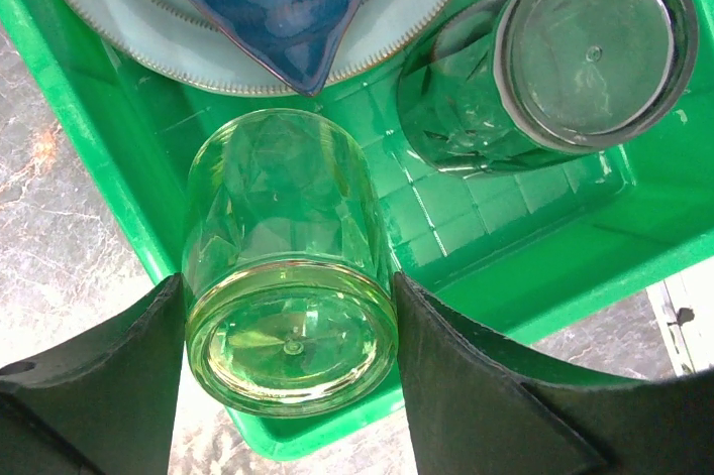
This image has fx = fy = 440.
Compared to the plate at pixel (150,21), which way vertically is the green tray at pixel (534,245) in the image, down or up?
1) down
2) up
=> 1
Where is the green tray at pixel (534,245) relative to the plate at pixel (150,21) in the image, left or right?
1) left
2) right
=> 2
Moving 7.1 centimeters along the pointing direction, do the gripper's fingertips undershoot the plate at pixel (150,21)?
1) No
2) Yes
=> 2
